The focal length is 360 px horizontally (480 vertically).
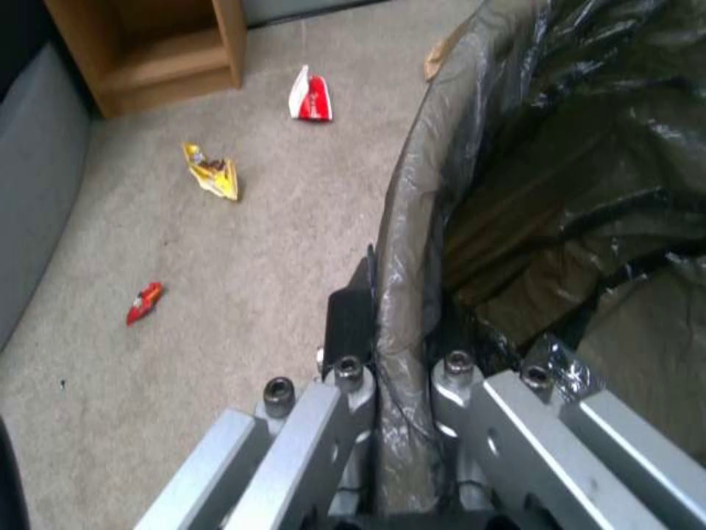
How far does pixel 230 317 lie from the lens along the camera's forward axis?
622mm

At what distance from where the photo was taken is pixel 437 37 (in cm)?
104.8

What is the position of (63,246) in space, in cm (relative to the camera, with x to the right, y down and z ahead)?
(-61.0, -4.0, 75.6)

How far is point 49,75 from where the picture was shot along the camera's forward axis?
811 millimetres

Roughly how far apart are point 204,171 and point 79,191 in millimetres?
322

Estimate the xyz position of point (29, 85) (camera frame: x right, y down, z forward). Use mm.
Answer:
(-677, -294, 750)

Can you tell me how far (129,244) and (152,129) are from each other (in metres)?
0.330

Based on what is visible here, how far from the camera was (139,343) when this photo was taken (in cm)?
61.5

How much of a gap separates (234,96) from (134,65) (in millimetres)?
298

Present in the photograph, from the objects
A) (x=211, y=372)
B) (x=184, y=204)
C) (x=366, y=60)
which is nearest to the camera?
(x=211, y=372)

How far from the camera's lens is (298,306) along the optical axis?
61.8cm

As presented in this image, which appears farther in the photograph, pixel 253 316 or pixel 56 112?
pixel 56 112

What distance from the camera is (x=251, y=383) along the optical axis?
555 millimetres

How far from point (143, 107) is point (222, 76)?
0.767 ft

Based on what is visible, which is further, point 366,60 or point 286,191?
point 366,60

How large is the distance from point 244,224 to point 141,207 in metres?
0.258

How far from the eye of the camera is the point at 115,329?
635 mm

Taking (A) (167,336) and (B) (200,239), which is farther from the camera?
(B) (200,239)

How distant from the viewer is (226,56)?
990 millimetres

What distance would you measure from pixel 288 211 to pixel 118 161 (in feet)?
1.615

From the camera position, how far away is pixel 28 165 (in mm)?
707

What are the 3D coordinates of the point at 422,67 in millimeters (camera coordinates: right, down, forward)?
(186, -412, 972)

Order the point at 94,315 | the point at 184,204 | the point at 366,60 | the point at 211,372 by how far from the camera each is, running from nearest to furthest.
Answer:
the point at 211,372 < the point at 94,315 < the point at 184,204 < the point at 366,60
